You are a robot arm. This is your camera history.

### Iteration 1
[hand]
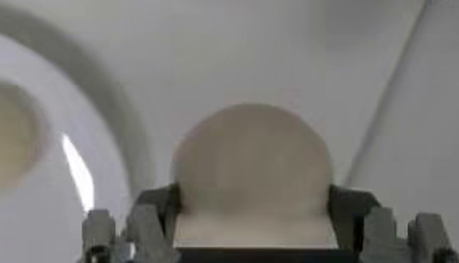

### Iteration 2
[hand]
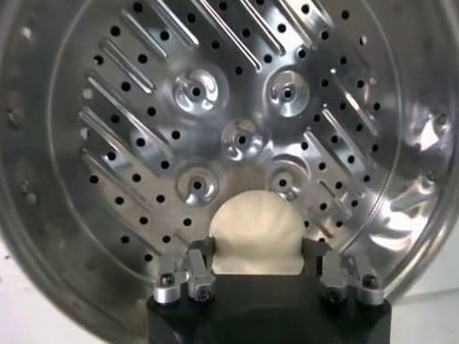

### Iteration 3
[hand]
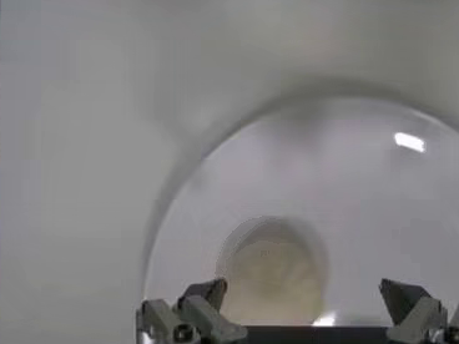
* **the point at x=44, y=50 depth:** 0.35 m
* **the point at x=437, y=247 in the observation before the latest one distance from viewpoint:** 0.20 m
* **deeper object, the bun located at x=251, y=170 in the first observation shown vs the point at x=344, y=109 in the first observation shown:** the point at x=344, y=109 in the first observation shown
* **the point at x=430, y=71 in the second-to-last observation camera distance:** 0.22 m
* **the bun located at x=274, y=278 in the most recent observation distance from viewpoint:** 0.32 m
